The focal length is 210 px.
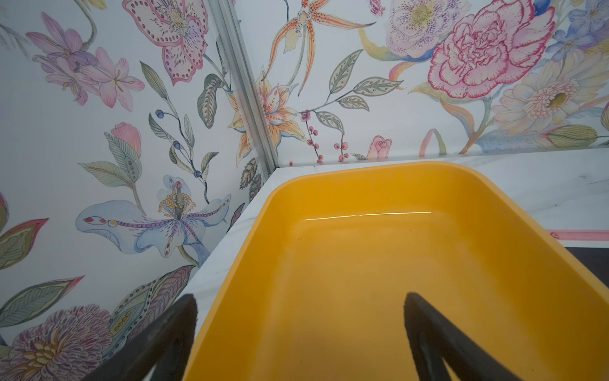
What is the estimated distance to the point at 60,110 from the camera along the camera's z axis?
229 millimetres

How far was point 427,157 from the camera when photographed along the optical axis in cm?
45.4

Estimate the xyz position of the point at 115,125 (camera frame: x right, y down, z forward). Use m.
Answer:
(-0.237, -0.072, 0.272)

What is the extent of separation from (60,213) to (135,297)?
134 millimetres

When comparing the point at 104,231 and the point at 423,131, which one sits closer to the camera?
the point at 104,231

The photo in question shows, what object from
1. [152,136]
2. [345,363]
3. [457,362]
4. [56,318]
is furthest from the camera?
[152,136]

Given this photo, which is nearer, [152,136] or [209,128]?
[152,136]

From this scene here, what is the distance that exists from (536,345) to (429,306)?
0.155 metres

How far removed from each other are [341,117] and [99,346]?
1.669 ft

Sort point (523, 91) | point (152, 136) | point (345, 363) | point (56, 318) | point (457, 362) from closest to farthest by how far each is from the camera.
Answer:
point (457, 362) → point (345, 363) → point (56, 318) → point (152, 136) → point (523, 91)

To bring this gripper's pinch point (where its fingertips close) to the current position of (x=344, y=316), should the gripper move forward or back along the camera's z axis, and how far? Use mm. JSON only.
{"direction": "forward", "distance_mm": 106}

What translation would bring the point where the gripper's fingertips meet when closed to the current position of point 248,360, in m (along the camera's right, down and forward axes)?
(-0.045, 0.089, 0.087)

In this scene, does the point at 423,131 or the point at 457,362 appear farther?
the point at 423,131

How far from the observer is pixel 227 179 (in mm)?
447

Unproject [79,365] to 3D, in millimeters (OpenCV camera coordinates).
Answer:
(-248, 188, 237)

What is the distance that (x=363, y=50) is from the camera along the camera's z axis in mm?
398

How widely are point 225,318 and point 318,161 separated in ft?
1.378

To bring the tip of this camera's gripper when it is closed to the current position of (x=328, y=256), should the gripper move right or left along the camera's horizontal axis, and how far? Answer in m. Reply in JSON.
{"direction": "right", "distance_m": 0.033}

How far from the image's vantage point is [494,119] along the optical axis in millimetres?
386

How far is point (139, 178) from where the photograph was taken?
0.962ft

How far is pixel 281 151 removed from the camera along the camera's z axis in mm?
565

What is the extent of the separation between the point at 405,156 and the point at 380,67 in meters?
0.180

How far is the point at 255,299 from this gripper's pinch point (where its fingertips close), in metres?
0.134

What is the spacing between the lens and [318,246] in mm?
283

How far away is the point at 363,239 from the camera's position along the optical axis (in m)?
0.274

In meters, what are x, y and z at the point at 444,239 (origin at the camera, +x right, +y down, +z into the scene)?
(0.165, 0.057, 0.246)

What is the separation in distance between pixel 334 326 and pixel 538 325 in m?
0.152
